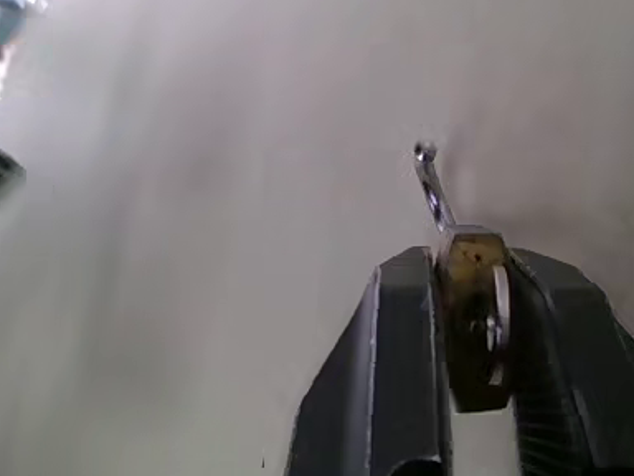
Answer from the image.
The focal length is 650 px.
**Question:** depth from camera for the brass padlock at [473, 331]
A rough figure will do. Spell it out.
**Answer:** ninety millimetres

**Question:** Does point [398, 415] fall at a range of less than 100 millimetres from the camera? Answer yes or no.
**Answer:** yes

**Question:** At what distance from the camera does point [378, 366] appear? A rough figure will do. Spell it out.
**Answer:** sixty-nine millimetres

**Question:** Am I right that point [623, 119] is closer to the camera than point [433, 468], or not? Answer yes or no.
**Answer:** no

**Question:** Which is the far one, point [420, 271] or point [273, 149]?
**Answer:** point [273, 149]

